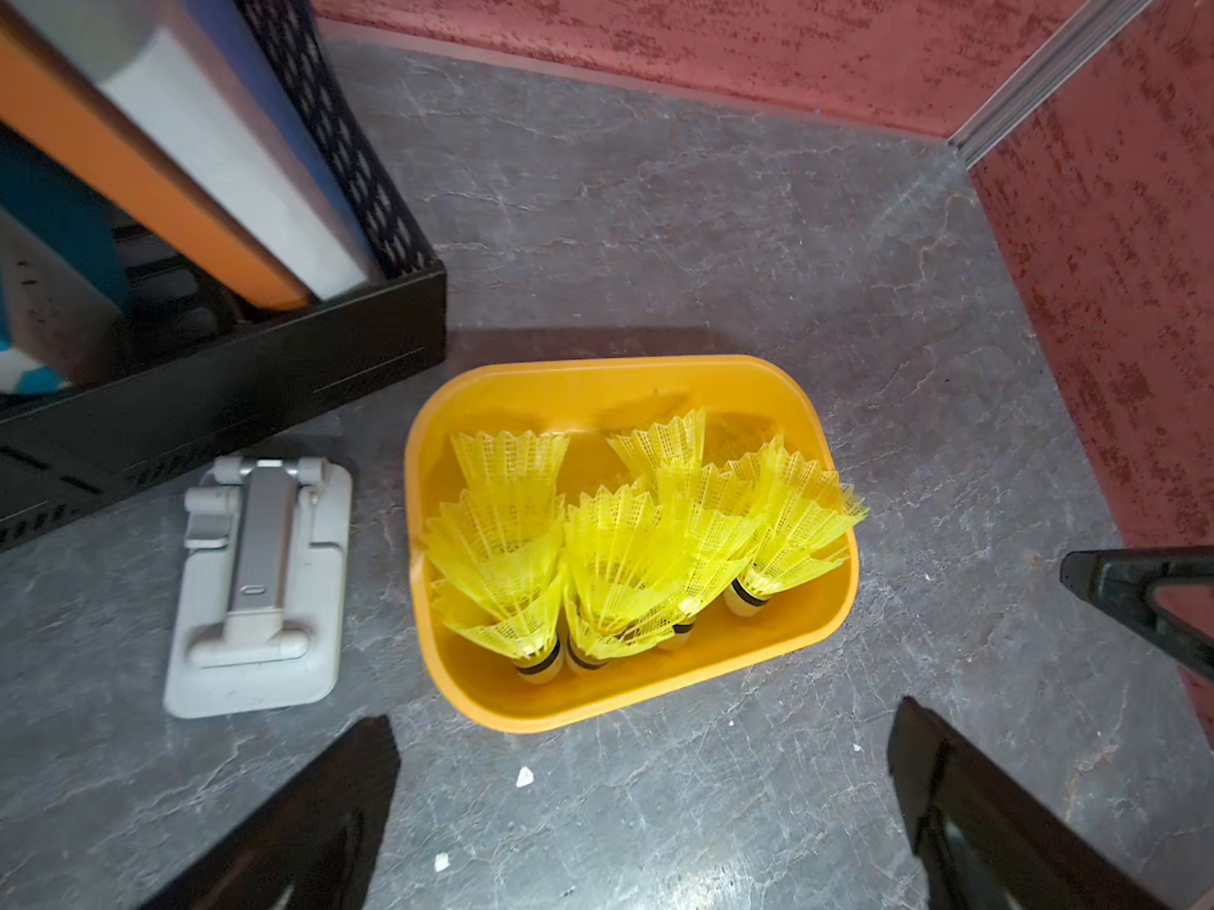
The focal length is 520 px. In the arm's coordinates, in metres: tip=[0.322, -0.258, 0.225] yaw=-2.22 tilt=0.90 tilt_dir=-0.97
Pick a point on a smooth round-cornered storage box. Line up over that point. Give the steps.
Smooth round-cornered storage box: pixel (592, 708)
Going straight down, the gripper lands at: (513, 693)
Offset right in the picture: about 0.032 m
Offset up in the picture: about -0.006 m
Picture right, in the arm's axes = (cos(yaw), sin(yaw)) = (cos(-2.22), sin(-2.22)) = (-0.605, -0.797)
Picture up, in the arm's axes = (-sin(yaw), cos(yaw)) = (0.797, -0.605)
Move = offset right * picture right + offset up * picture up = 0.032 * (-0.605, -0.797) + (-0.006) * (0.797, -0.605) = (-0.024, -0.022) m
Goal = tip + move = (0.322, -0.258) + (-0.024, -0.022) = (0.298, -0.280) m
Distance to move = sqrt((-0.024)^2 + (-0.022)^2) = 0.033 m
Lined up before the move (within 0.02 m)? 0.033 >= 0.02, so no
